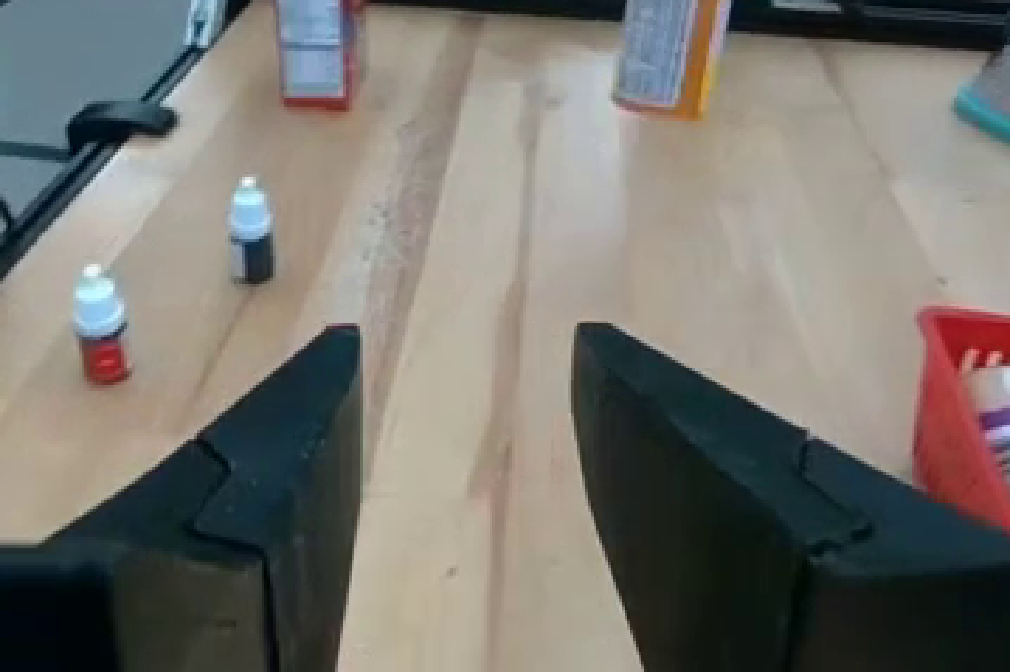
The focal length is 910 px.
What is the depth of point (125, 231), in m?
0.443
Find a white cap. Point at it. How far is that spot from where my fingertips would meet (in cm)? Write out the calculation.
Where the fingertips would meet: at (462, 359), depth ~ 10.9 cm
White cap: at (99, 313), depth ~ 33.7 cm
Ahead = object depth - fingertip depth = 33.7 - 10.9 = 22.8 cm
Right of the fingertips ~ -11.2 cm
Down from the fingertips ~ 2.2 cm
Distance = sqrt(ahead**2 + right**2 + down**2) = sqrt(22.8**2 + (-11.2)**2 + 2.2**2) = 25.5 cm
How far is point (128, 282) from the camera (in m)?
0.408
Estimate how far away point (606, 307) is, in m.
0.398
